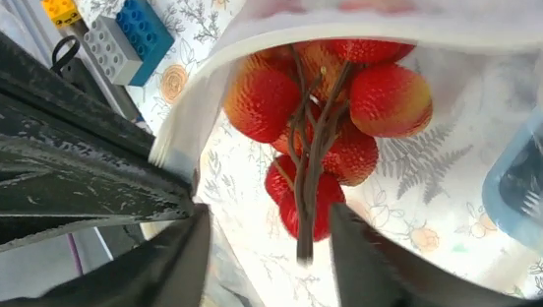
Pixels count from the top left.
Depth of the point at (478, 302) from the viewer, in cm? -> The point at (478, 302) sits about 6.1 cm away.
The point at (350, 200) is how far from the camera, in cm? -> Maybe 32.2 cm.
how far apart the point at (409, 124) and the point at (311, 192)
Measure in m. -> Roughly 0.056 m.
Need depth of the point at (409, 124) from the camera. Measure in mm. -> The camera is 196 mm from the point at (409, 124).
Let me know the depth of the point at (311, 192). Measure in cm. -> It's roughly 18.5 cm from the lens.
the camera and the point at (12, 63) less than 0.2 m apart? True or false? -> True.
